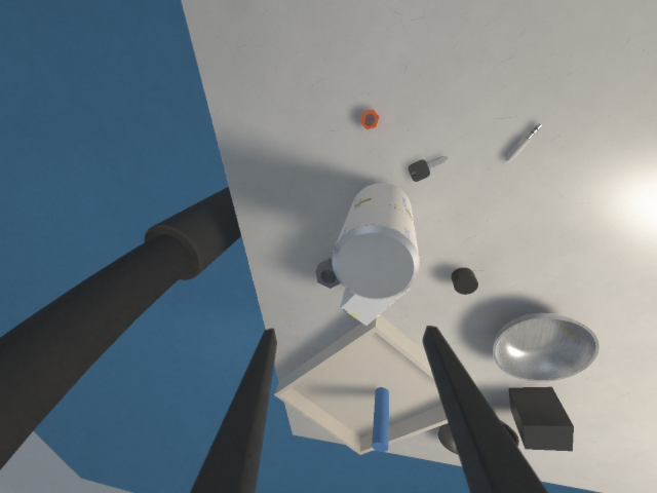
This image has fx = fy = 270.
camera distance: the can at pixel (378,243) less than the key at pixel (424,167)?
A) Yes
B) No
A) Yes
How far away from the viewer does the nut at pixel (376,119) sit?
A) 26.0 cm
B) 12.1 cm
C) 17.7 cm
A) 26.0 cm
closest to cam between the plug at pixel (522,144) and the bowl at pixel (544,347)?
A) the bowl
B) the plug
B) the plug
I'd like to know which is nearer the camera: the spot at pixel (90,259) or the cylinder at pixel (464,280).
A) the cylinder at pixel (464,280)
B) the spot at pixel (90,259)
A) the cylinder at pixel (464,280)
